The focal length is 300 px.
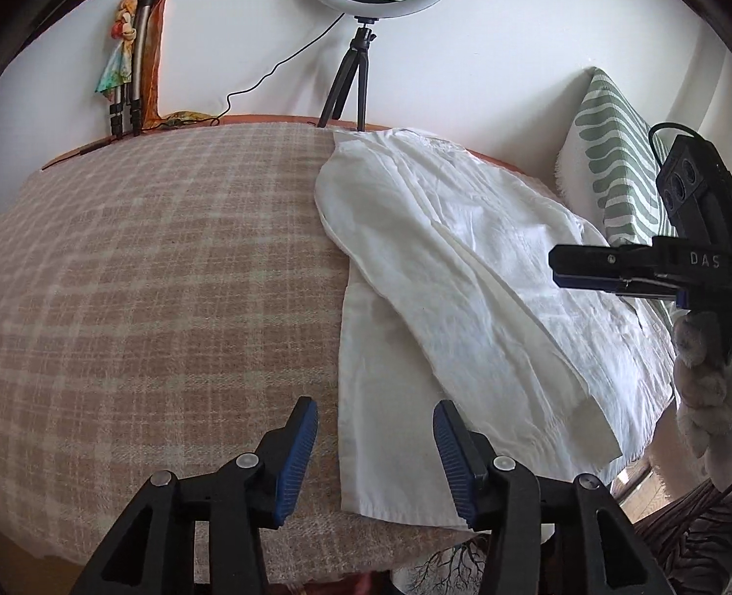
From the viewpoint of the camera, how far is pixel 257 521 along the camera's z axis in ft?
0.186

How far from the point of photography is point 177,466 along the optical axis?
114 mm

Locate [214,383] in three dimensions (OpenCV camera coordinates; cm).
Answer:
(-8.7, 4.7, 15.1)

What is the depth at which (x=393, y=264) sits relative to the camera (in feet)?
0.767

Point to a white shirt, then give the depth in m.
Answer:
(471, 290), 0.225 m

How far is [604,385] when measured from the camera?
205mm

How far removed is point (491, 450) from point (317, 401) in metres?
0.106

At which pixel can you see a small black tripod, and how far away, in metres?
(363, 77), 0.415 metres

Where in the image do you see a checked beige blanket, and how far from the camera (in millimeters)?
(163, 299), 177 millimeters

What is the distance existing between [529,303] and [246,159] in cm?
36.3

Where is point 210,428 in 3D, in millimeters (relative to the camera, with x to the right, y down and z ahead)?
(-83, 67, 134)

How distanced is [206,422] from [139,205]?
9.73 inches

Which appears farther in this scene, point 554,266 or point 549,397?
point 549,397

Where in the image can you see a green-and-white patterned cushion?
(613, 157)

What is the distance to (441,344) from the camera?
7.78 inches

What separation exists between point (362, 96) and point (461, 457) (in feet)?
1.757

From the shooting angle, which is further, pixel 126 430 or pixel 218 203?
pixel 218 203

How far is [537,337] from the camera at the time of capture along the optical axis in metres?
0.216

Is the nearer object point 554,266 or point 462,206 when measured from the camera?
point 554,266

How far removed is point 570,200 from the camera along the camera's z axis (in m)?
0.577

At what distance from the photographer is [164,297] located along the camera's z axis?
0.586 ft
